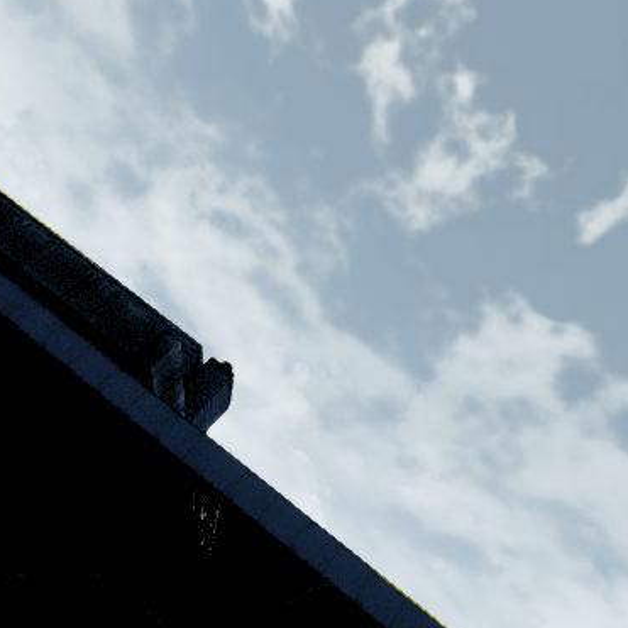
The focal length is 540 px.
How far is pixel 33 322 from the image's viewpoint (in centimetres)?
672

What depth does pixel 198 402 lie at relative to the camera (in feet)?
41.8

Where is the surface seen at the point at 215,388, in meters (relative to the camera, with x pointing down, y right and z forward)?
(1.81, -2.34, 12.99)

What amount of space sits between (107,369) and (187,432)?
4.08 ft

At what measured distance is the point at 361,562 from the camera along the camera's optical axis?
5.93 meters

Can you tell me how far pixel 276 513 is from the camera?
604cm

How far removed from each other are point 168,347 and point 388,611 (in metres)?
4.80

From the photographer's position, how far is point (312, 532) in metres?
6.00

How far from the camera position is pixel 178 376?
9.33 m

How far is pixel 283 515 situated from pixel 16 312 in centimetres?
406

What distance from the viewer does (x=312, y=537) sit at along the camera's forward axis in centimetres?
597

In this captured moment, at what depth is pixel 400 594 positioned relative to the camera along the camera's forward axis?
229 inches

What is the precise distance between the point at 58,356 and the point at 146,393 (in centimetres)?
114

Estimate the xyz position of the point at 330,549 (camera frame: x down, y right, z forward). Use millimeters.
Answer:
(2630, 191, 5943)

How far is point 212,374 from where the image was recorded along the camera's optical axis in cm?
1316

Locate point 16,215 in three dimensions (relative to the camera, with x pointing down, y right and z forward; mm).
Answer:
(-1571, -4827, 9035)
